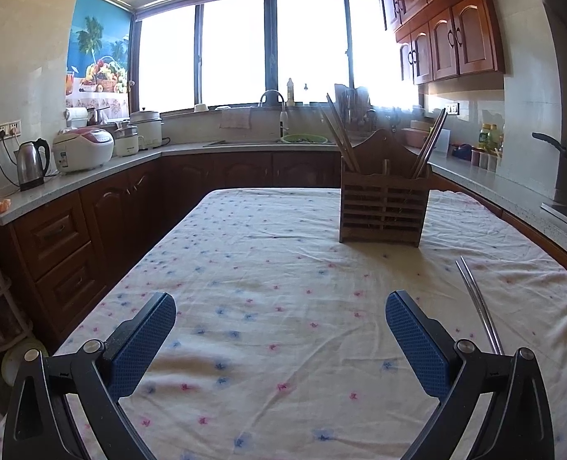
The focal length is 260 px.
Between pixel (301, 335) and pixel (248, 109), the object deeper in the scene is pixel (248, 109).
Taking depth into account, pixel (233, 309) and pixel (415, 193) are 31.1 centimeters apart.
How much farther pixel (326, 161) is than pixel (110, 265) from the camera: 39.9 centimeters.
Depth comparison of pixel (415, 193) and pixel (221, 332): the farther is pixel (415, 193).
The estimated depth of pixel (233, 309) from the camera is 26.5 centimeters.
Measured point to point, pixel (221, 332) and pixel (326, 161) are 129.3 centimeters apart.
